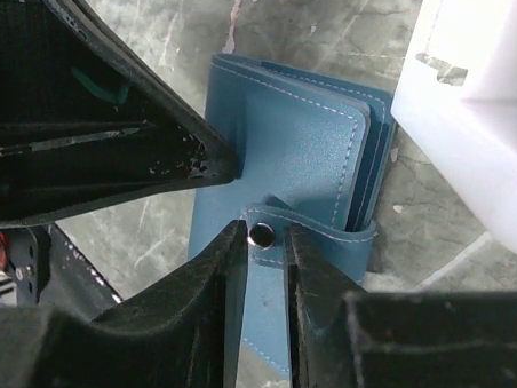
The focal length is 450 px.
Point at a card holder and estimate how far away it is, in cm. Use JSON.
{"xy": [311, 135], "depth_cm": 14.3}
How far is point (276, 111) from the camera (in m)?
0.151
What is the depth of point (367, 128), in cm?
13.1
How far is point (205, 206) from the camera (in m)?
0.187
